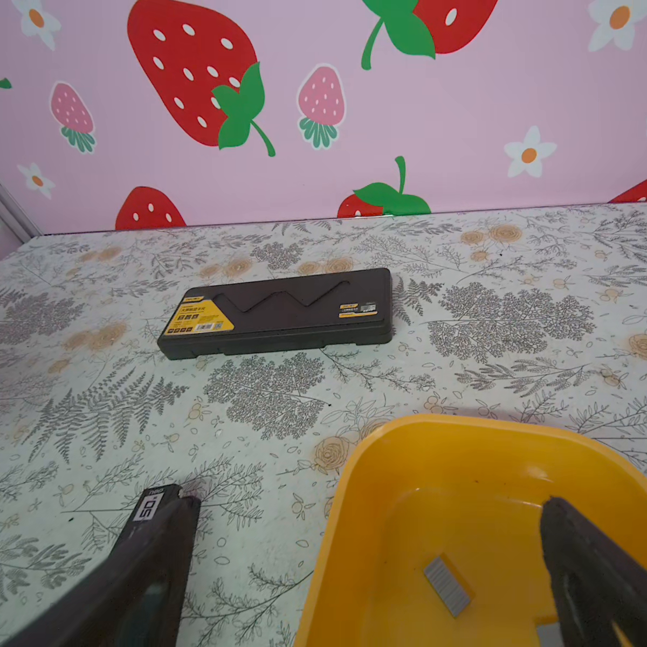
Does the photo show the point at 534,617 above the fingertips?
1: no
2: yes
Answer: 1
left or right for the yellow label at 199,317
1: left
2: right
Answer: 1
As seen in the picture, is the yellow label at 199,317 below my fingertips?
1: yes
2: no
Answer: 2
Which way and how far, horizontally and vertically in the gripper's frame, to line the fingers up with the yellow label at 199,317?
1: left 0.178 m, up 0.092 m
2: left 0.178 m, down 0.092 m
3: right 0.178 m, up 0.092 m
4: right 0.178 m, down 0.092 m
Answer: 2
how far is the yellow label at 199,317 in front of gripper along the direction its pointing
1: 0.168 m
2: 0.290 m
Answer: 2
